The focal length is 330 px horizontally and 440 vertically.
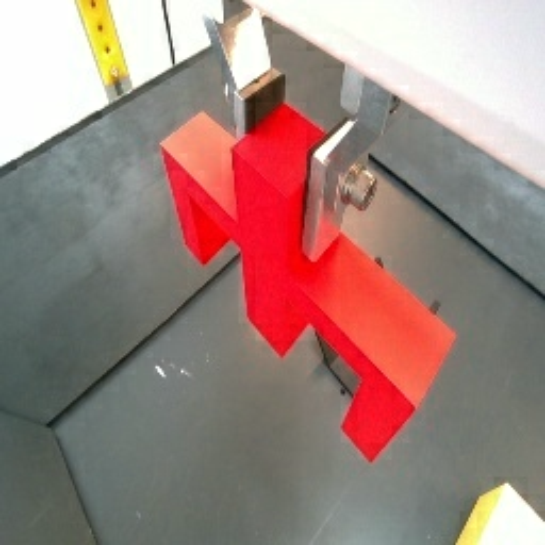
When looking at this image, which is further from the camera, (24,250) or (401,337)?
(24,250)

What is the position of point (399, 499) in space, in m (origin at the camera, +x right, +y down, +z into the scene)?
(0.136, 0.172, 0.338)

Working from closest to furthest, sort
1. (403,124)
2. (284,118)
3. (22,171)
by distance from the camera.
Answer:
(284,118)
(22,171)
(403,124)

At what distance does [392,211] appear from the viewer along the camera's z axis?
20.39 inches

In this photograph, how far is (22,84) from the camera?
0.730 m

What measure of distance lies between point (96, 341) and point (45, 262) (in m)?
0.088

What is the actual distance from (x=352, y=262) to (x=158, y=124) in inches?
13.84

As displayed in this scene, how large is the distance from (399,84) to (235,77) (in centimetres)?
8.3

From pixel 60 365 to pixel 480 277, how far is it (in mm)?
544

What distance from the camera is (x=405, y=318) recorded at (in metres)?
0.146

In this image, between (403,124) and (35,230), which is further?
(403,124)

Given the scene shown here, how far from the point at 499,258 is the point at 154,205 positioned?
474mm

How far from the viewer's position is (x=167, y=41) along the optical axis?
1030 millimetres

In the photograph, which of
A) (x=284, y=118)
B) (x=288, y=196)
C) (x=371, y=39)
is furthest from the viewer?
(x=284, y=118)

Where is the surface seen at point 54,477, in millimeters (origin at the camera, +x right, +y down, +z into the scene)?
(-218, 157, 340)

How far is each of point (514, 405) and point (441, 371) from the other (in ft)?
0.261

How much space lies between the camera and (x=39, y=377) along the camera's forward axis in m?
0.372

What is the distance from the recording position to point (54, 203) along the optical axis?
37.7cm

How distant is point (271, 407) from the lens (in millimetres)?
386

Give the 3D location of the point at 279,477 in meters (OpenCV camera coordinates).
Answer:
(0.015, 0.161, 0.351)

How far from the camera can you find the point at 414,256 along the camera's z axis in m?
0.477

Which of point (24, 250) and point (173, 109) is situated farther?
point (173, 109)

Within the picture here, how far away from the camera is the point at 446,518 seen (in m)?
0.329
